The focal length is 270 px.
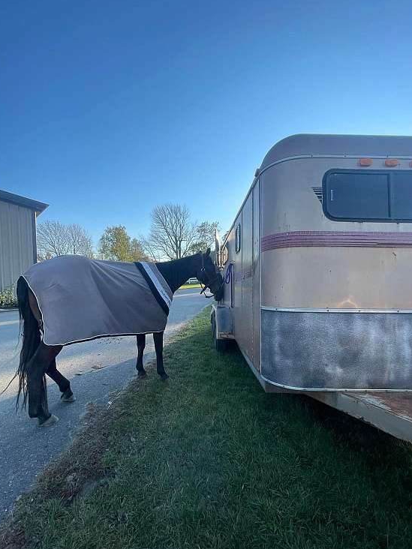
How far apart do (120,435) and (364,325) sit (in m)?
2.52

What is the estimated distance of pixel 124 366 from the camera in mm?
5066

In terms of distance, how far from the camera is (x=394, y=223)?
2.12 metres

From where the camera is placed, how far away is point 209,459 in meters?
2.28

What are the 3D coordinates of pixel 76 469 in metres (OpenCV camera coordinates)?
(-1.10, 1.66, 2.21)

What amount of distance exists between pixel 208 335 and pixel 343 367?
534 centimetres

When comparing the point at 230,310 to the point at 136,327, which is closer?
the point at 136,327

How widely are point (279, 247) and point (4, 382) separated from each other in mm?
4942

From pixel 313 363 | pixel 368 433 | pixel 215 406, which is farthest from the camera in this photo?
pixel 215 406

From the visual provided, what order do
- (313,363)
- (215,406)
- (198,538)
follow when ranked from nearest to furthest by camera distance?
(198,538)
(313,363)
(215,406)

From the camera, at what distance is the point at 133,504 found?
6.03 feet

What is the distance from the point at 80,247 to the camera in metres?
37.9

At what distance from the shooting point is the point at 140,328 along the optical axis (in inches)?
141

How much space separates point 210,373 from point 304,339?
2480mm

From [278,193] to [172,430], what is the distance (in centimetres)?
250

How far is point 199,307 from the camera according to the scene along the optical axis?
15851 millimetres

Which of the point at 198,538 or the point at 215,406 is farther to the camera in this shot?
the point at 215,406

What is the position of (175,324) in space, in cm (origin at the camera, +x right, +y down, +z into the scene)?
(-111, 185, 984)

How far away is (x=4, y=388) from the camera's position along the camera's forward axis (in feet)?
13.5

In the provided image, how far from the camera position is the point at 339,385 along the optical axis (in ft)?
6.89

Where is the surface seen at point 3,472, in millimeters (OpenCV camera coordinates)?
(-1766, 1724, 2261)

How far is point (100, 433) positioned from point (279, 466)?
1.79 meters

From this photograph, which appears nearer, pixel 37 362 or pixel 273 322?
pixel 273 322
